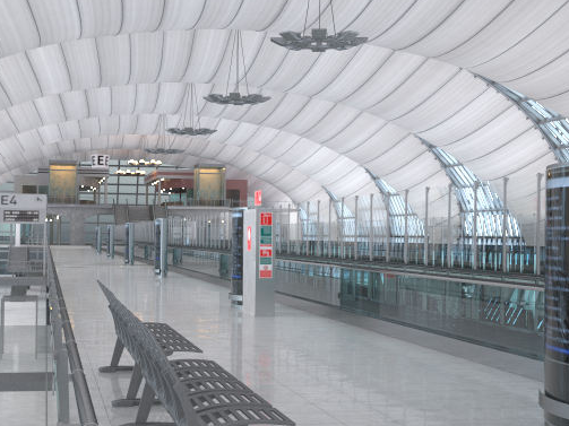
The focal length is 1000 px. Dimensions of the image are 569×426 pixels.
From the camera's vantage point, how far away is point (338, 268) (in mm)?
16545

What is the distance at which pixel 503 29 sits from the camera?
48.6 m

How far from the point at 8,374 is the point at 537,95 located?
37754 millimetres

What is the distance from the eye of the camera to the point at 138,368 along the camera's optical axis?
7.87 m

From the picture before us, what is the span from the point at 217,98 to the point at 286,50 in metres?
7.95

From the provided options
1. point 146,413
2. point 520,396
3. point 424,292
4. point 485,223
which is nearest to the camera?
point 146,413

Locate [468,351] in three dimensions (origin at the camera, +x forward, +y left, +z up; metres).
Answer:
(11.24, -2.04, -1.55)

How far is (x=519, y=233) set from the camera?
13645 mm

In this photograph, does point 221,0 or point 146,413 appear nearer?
point 146,413

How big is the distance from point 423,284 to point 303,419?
5744 mm

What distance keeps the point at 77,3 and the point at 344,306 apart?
3149 centimetres

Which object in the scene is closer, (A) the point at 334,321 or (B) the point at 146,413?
(B) the point at 146,413

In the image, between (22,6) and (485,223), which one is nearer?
(485,223)

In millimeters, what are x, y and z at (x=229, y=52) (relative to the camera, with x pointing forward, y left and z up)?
(63346, 3516, 10148)

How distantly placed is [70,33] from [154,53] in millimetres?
15342

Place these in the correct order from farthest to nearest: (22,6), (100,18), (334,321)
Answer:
(100,18)
(22,6)
(334,321)

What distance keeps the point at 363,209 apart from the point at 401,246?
2291 mm

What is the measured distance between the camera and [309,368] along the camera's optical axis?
10.3 meters

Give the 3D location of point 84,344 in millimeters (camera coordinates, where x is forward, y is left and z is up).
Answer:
(12228, 2463, -1614)

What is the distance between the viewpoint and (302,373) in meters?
9.92

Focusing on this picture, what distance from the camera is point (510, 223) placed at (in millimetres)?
13909

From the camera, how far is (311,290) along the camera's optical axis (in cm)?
1819

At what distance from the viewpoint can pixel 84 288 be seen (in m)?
24.7
